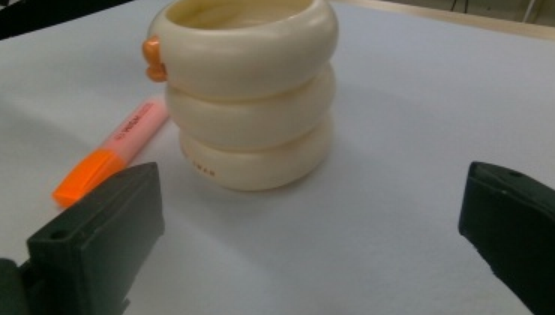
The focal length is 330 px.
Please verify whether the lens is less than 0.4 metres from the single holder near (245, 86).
Yep
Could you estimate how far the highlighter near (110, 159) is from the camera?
It's about 0.216 metres away.
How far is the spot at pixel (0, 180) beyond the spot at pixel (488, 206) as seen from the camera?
Looks like 0.148 metres.
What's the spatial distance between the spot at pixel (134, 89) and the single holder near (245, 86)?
Just about 0.207 metres.
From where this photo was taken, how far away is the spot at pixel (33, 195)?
About 0.213 metres.
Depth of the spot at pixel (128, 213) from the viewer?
The spot at pixel (128, 213) sits about 0.071 metres away.
